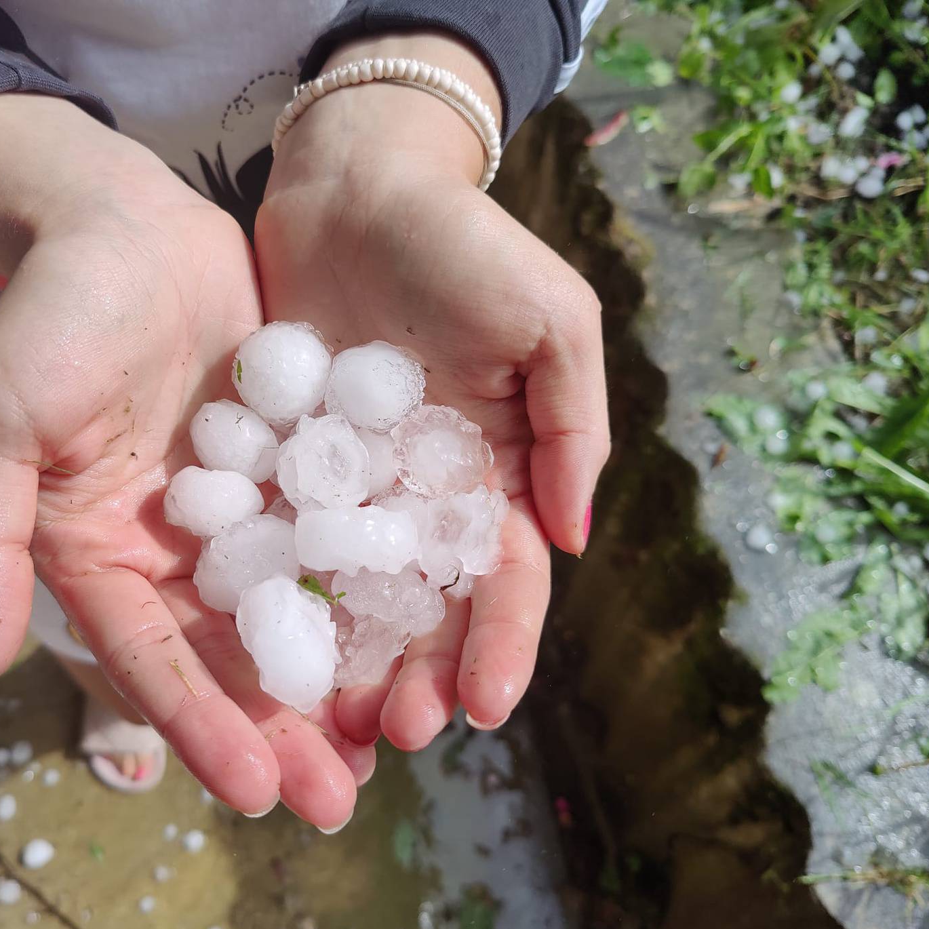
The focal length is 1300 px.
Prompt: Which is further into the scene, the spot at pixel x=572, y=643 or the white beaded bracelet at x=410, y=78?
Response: The spot at pixel x=572, y=643.

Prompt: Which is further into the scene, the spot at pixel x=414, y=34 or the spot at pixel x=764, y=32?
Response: The spot at pixel x=764, y=32.

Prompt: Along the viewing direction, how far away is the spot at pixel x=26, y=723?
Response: Around 56.5 cm.

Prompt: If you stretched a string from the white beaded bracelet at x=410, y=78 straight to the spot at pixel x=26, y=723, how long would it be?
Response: Around 33.0 cm.

